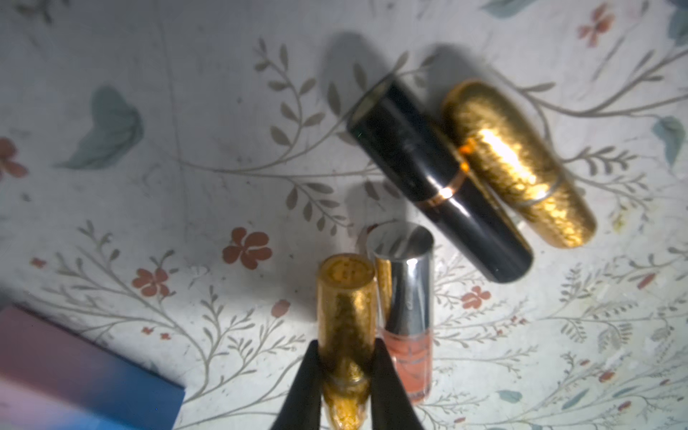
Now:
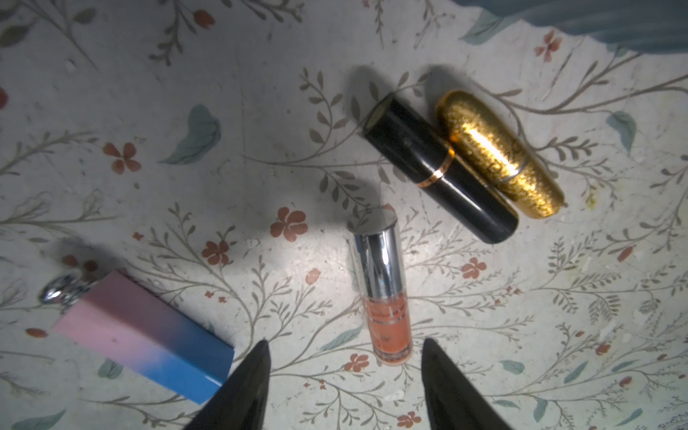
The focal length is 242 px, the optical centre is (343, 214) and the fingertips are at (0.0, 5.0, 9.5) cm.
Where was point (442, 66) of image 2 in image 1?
[453, 46]
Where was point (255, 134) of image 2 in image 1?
[193, 131]
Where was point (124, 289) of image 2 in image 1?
[28, 332]
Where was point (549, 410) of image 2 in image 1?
out of view
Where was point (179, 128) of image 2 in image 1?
[79, 119]
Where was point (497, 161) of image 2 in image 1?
[521, 180]
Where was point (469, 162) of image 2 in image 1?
[484, 179]
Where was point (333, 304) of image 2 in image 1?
[307, 338]
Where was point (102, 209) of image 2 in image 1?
out of view
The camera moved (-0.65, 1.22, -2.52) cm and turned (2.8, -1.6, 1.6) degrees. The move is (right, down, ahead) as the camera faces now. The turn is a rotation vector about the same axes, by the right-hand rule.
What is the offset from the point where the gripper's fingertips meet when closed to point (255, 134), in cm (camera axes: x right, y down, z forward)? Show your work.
Same point in image 1: (193, 131)
Lens distortion: small
Corrected for the turn = (193, 131) rotated by (-2.8, 1.6, -1.6) degrees = (202, 149)
Parallax in x = 202 - 255 = -53 px
Pixels from centre = 202 - 343 = -141 px
Depth = (focal length * move right - pixels from centre * move ahead) / parallax = (242 * (-0.65) - (-141) * (-2.52)) / (-53) = (-157.3 - 355.32) / (-53) = -512.62 / (-53) = 9.7 cm
Right of the camera: about -3.5 cm
Down from the camera: about -3.0 cm
From the fingertips = (right, down, depth) - fingertips = (-3.5, -3.0, 9.7) - (0.0, 5.0, 9.5) = (-3.5, -8.0, 0.2) cm
Between the fingers? no
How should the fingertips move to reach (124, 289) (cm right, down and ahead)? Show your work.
Same point in image 1: (28, 332)
Lens distortion: small
Corrected for the turn = (28, 332) rotated by (-2.8, 1.6, -1.6) degrees = (41, 351)
Parallax in x = 41 - 124 = -83 px
Pixels from centre = 41 - 343 = -302 px
Depth = (focal length * move right - pixels from centre * move ahead) / parallax = (242 * (-0.65) - (-302) * (-2.52)) / (-83) = (-157.3 - 761.04) / (-83) = -918.34 / (-83) = 11.1 cm
Right of the camera: about -10.1 cm
Down from the camera: about 3.2 cm
From the fingertips = (right, down, depth) - fingertips = (-10.1, 3.2, 11.1) - (0.0, 5.0, 9.5) = (-10.1, -1.8, 1.6) cm
Between the fingers? no
